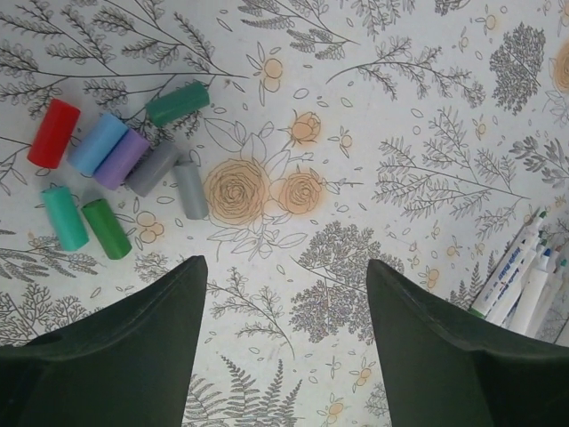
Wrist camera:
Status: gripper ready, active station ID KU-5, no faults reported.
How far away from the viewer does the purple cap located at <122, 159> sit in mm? 186 mm
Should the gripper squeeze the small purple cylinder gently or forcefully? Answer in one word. Gently
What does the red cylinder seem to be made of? It seems to be made of plastic.
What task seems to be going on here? Sorting or matching pen caps
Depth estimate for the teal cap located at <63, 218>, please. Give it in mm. 184 mm
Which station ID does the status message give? Station KU-5
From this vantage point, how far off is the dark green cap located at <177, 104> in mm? 189 mm
